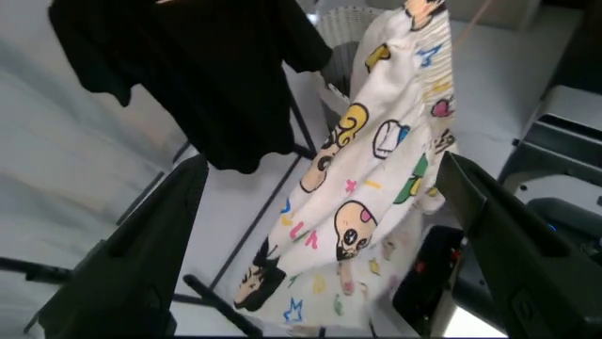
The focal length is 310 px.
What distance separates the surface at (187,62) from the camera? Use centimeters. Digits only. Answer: 66.3
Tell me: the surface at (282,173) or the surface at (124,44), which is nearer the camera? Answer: surface at (124,44)
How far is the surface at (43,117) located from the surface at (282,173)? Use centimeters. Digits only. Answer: 93.2
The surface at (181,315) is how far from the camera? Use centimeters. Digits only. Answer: 121.3
